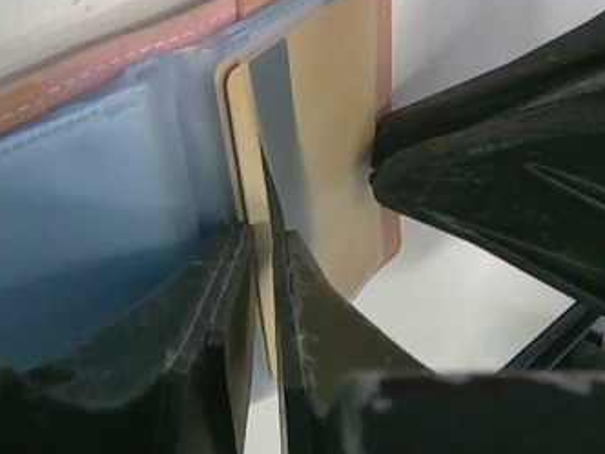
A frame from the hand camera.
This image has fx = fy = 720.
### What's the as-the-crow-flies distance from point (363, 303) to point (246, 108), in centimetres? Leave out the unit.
10.1

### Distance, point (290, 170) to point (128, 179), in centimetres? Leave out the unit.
4.6

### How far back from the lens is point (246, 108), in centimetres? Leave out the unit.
14.2

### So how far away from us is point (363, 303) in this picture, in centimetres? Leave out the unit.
22.6

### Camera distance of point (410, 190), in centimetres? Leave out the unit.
17.7

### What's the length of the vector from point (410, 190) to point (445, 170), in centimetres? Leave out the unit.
1.0

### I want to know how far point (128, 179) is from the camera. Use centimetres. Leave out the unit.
12.6

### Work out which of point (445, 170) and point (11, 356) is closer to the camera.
point (11, 356)

